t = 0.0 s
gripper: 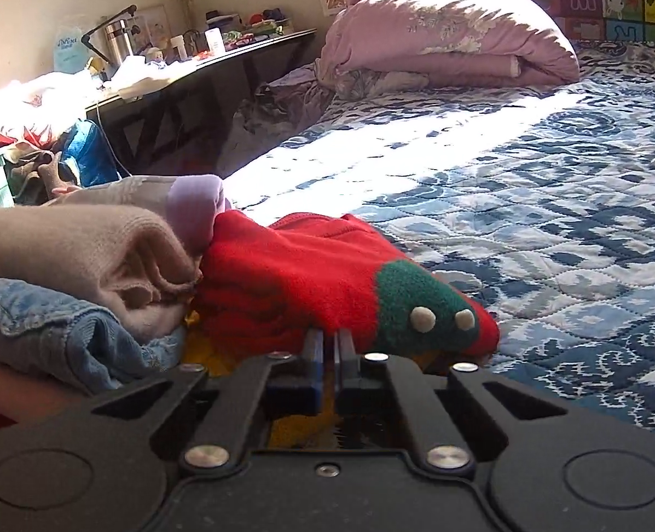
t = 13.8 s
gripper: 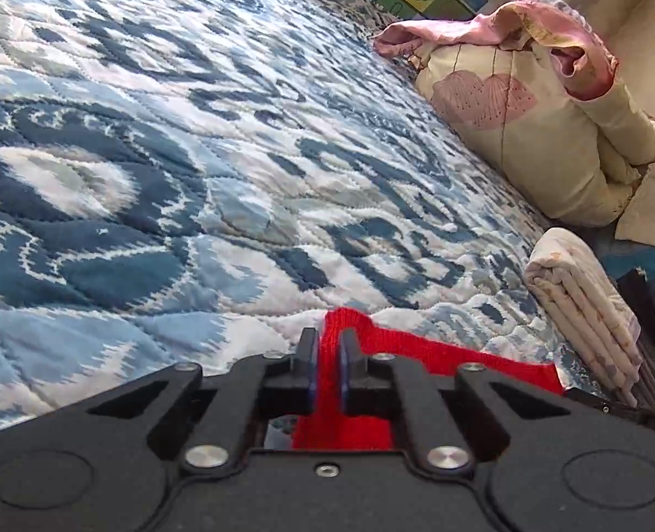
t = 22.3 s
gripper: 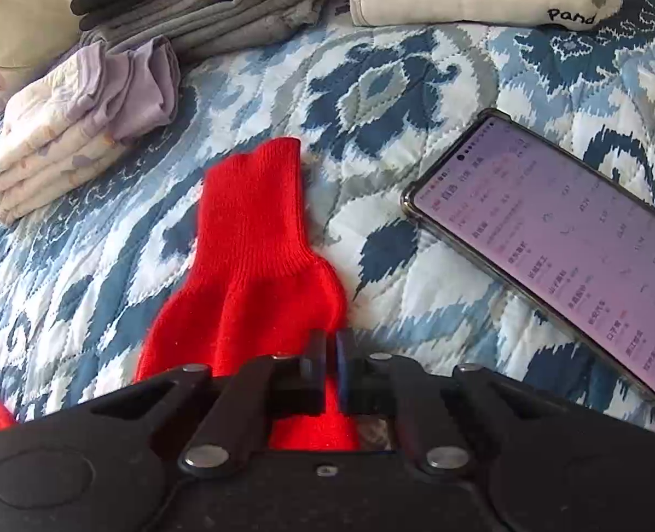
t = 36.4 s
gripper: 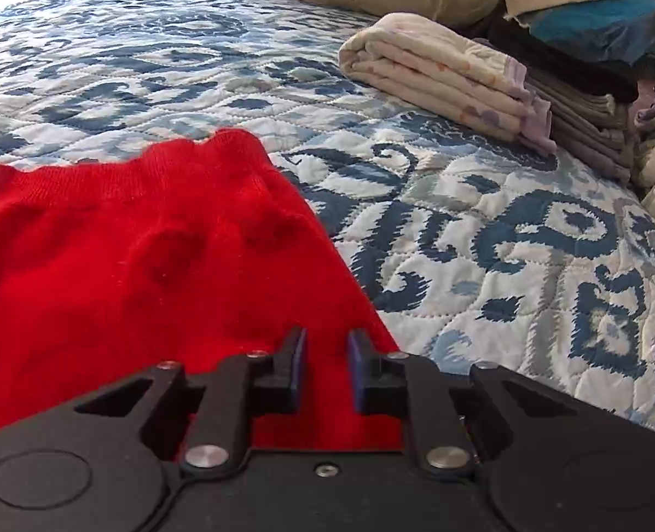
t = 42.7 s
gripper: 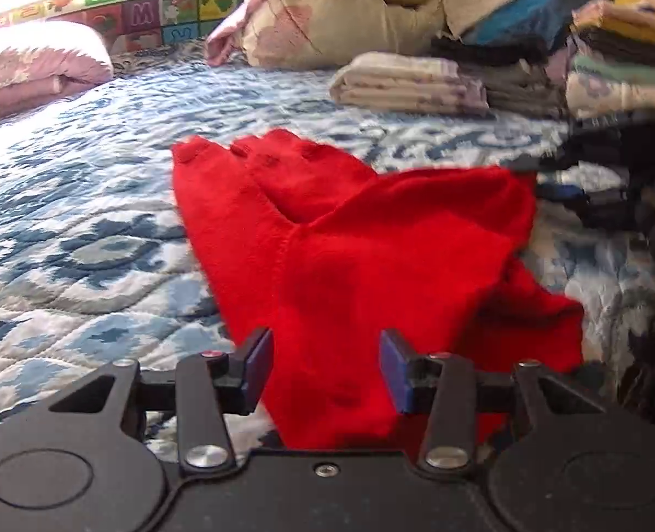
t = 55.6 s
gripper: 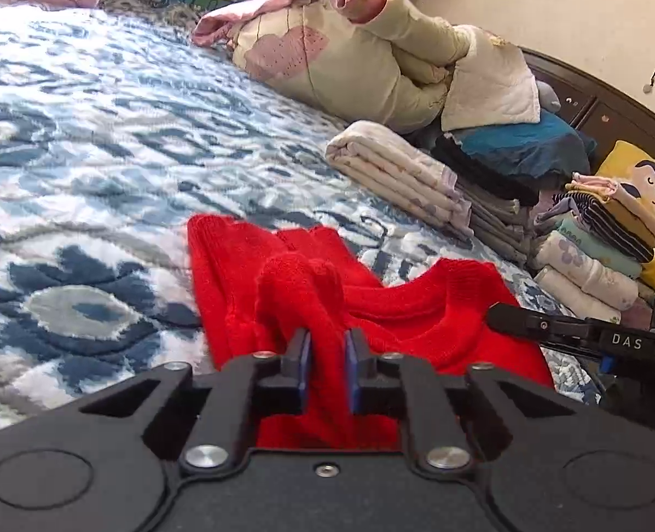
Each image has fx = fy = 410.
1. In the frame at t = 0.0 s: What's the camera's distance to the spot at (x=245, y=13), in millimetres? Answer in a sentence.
Along the camera's viewing axis, the spot at (x=245, y=13) is 1585 mm out.
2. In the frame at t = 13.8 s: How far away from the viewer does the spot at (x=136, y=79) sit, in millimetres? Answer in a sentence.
The spot at (x=136, y=79) appears at a camera distance of 251 mm.
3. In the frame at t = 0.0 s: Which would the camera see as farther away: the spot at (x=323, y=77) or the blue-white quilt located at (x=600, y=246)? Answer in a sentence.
Between the spot at (x=323, y=77) and the blue-white quilt located at (x=600, y=246), the object deeper in the scene is the spot at (x=323, y=77).
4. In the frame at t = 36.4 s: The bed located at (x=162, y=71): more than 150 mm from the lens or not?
Yes.
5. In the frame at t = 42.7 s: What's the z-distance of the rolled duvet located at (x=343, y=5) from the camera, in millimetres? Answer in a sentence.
The z-distance from the camera to the rolled duvet located at (x=343, y=5) is 875 mm.
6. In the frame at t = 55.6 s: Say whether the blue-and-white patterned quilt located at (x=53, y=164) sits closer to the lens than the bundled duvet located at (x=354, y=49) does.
Yes.
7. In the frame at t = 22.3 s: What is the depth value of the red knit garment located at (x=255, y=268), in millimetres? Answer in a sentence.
Measured from the camera, the red knit garment located at (x=255, y=268) is 199 mm away.
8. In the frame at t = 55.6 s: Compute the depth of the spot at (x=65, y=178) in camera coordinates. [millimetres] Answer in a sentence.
The camera sees the spot at (x=65, y=178) at a depth of 254 mm.
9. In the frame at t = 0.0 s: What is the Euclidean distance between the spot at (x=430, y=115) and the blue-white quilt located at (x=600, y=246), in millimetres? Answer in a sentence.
The segment joining the spot at (x=430, y=115) and the blue-white quilt located at (x=600, y=246) has a length of 532 mm.
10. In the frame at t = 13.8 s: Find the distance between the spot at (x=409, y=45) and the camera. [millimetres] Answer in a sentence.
The camera's distance to the spot at (x=409, y=45) comes out to 973 mm.
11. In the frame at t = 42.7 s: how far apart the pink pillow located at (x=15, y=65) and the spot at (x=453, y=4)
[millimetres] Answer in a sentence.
Measured point to point, the pink pillow located at (x=15, y=65) and the spot at (x=453, y=4) are 1325 mm apart.
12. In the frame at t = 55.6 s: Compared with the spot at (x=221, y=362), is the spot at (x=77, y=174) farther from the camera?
Yes.
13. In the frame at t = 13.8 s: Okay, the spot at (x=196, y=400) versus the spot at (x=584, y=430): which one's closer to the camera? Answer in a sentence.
Depth-wise, of the spot at (x=196, y=400) and the spot at (x=584, y=430), the nearer is the spot at (x=584, y=430).
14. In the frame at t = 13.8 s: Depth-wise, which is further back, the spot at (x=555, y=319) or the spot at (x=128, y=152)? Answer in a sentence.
Measured from the camera, the farther of the spot at (x=555, y=319) and the spot at (x=128, y=152) is the spot at (x=555, y=319).
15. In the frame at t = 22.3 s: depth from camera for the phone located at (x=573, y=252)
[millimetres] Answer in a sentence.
Seen from the camera, the phone located at (x=573, y=252) lies at a depth of 156 mm.
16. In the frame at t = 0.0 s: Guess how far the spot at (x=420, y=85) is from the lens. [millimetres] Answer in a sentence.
Measured from the camera, the spot at (x=420, y=85) is 974 mm away.
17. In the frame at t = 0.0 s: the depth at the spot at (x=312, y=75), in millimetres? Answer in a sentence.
The distance between the lens and the spot at (x=312, y=75) is 1329 mm.
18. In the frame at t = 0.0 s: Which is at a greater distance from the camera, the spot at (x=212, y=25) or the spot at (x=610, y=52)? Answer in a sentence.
Checking the spot at (x=212, y=25) against the spot at (x=610, y=52), the farther from the camera turns out to be the spot at (x=212, y=25).
